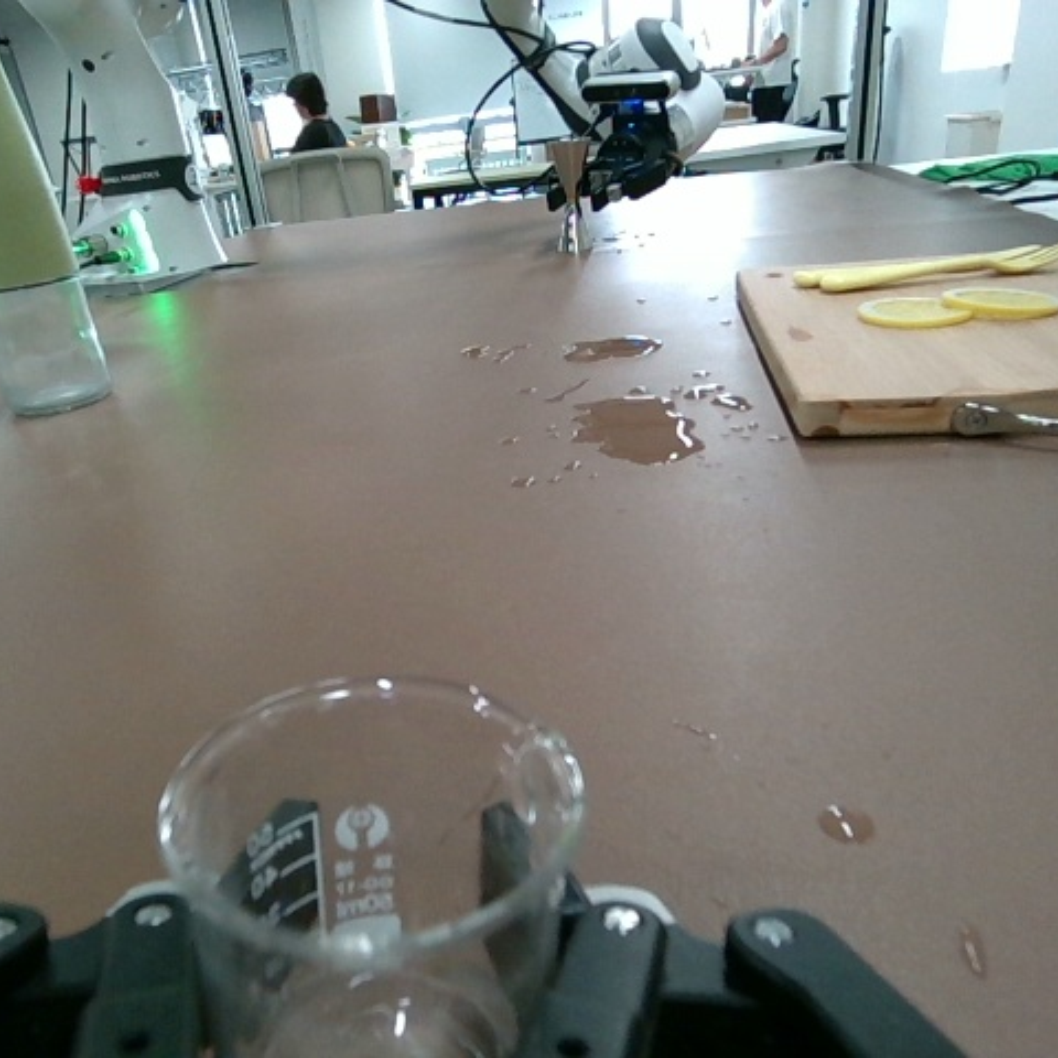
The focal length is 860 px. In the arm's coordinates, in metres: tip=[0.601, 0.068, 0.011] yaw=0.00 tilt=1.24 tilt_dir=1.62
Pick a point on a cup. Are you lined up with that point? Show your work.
Cup: at (366, 836)
Going straight down, the gripper lands at: (408, 843)
Offset right in the picture ≈ -0.002 m
Offset up in the picture ≈ -0.022 m
Picture right, in the arm's axes = (cos(yaw), sin(yaw)) = (cos(0.00), sin(0.00)) = (1.000, 0.000)
Picture up, in the arm's axes = (-sin(yaw), cos(yaw)) = (0.000, 1.000)
Move = offset right × picture right + offset up × picture up = -0.002 × (1.000, 0.000) + (-0.022) × (0.000, 1.000) = (-0.002, -0.022) m
Goal = tip + move = (0.601, 0.068) + (-0.002, -0.022) = (0.599, 0.046) m
Distance to move = √((-0.002)² + (-0.022)²) = 0.022 m
Lined up (within 0.02 m)? 0.022 ≥ 0.02, so no
